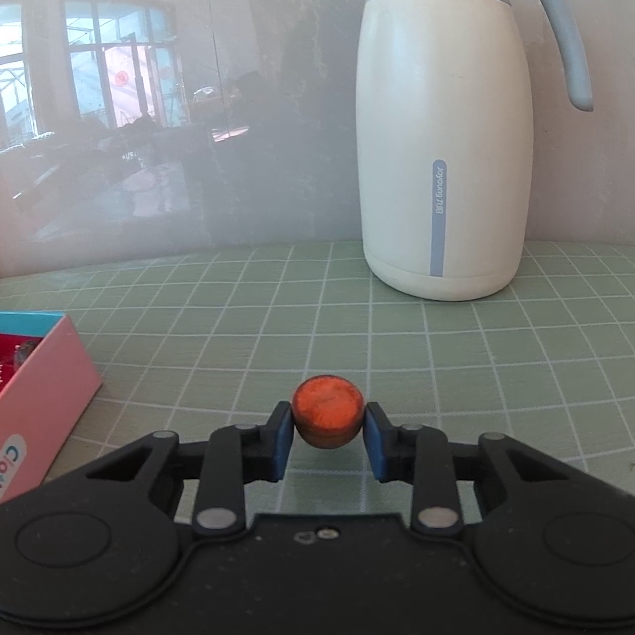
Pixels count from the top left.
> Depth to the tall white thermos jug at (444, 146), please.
193 mm
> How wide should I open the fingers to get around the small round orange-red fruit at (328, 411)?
24 mm
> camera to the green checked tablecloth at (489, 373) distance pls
197 mm
